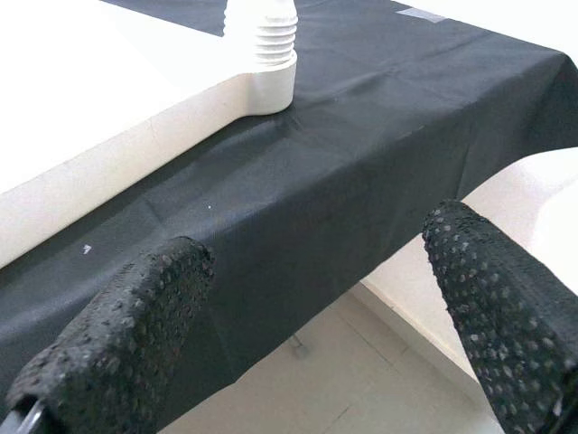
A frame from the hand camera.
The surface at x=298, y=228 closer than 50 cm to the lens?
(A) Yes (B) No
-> (A)
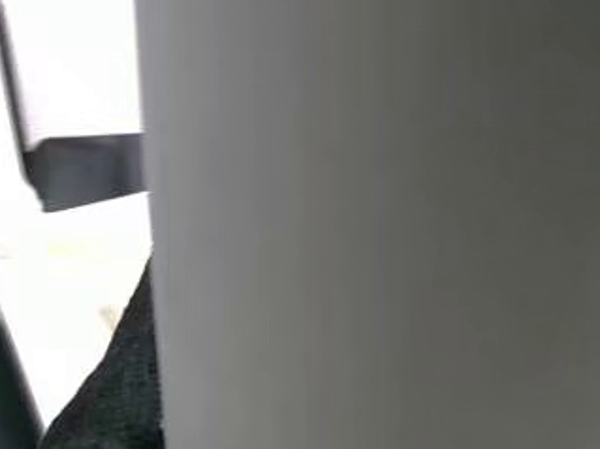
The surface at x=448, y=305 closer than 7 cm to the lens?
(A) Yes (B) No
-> (A)
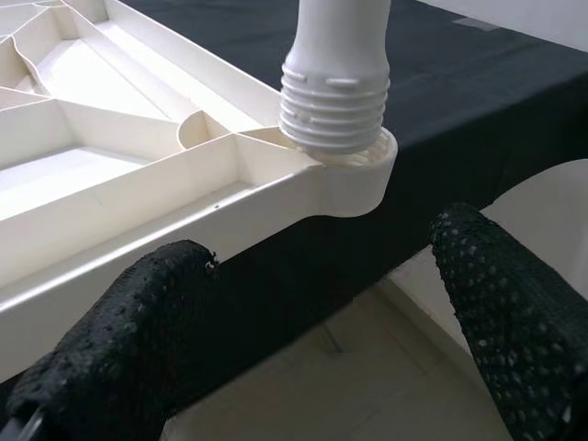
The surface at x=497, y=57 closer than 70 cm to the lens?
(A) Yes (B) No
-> (A)
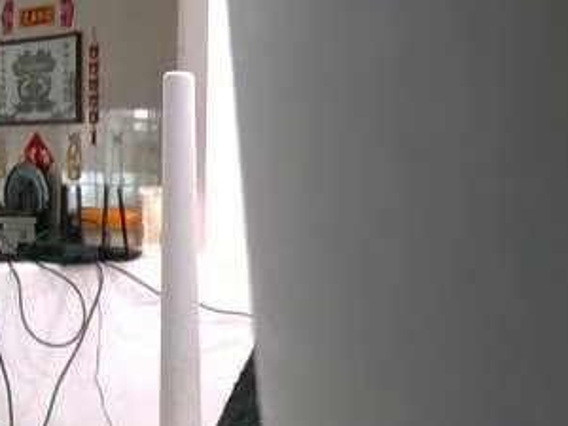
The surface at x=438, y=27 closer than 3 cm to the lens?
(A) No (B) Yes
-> (A)
